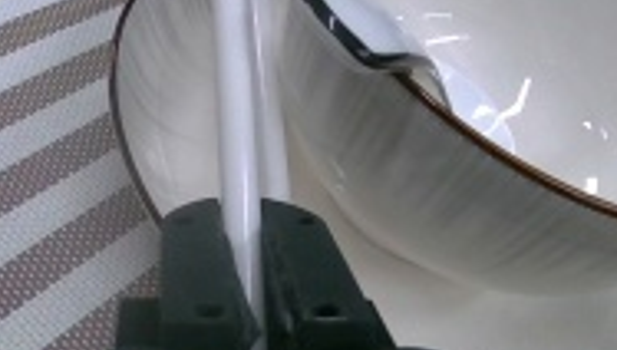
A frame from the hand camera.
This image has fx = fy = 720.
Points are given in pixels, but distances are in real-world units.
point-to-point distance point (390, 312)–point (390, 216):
42 millimeters.
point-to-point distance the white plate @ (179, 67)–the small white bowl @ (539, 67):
100 millimeters.
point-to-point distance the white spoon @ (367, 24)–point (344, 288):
44 millimeters.
